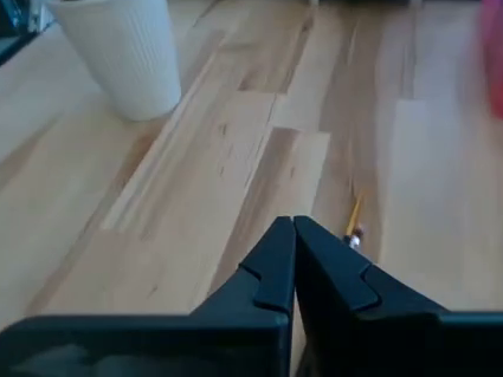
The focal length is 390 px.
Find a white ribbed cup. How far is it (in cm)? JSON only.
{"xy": [116, 23], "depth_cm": 24.5}
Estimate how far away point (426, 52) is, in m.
0.338
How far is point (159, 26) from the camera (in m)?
0.270
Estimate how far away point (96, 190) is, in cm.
27.2
